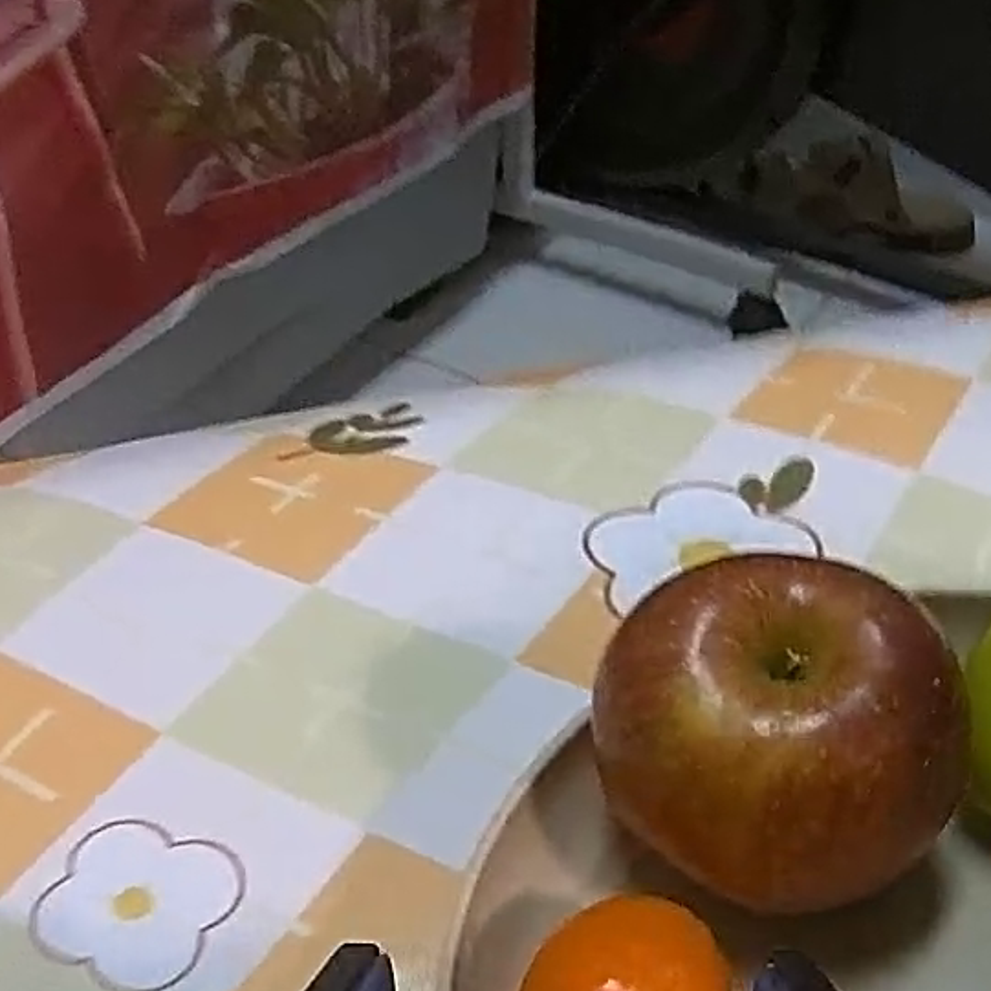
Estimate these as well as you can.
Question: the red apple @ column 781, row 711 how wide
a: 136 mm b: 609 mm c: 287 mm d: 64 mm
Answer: d

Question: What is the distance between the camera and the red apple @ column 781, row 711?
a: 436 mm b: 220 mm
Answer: b

